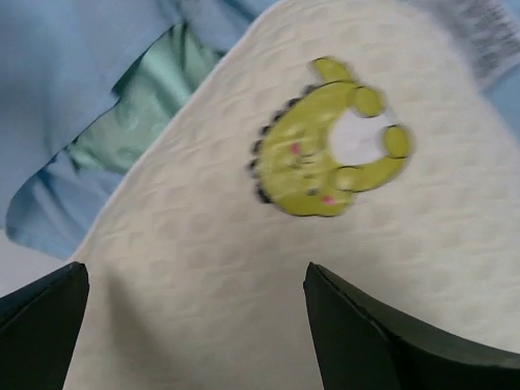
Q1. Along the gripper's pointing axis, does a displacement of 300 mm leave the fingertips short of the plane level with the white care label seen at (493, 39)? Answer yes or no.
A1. no

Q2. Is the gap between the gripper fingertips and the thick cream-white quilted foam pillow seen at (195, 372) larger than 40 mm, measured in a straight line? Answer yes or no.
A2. yes

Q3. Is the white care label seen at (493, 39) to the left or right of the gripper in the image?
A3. right

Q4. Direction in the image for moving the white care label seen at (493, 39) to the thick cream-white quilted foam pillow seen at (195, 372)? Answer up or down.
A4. down

